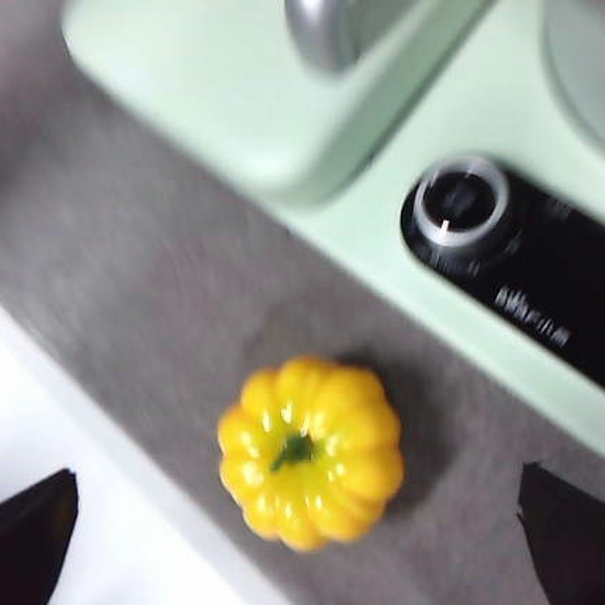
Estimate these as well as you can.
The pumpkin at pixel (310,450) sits fourteen centimetres from the gripper's fingertips.
